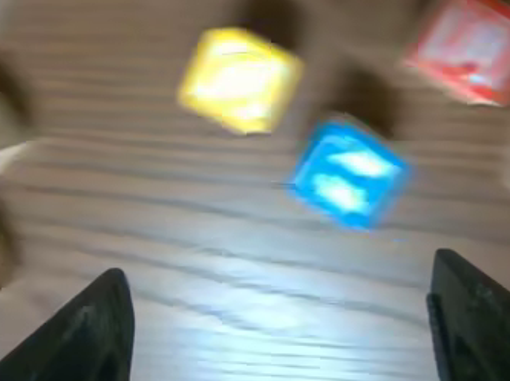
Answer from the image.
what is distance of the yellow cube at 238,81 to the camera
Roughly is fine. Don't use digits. eighteen centimetres
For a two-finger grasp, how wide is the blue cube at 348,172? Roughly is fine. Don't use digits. four centimetres
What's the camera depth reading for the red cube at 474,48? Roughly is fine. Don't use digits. sixteen centimetres
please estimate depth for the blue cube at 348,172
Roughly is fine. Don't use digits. seventeen centimetres
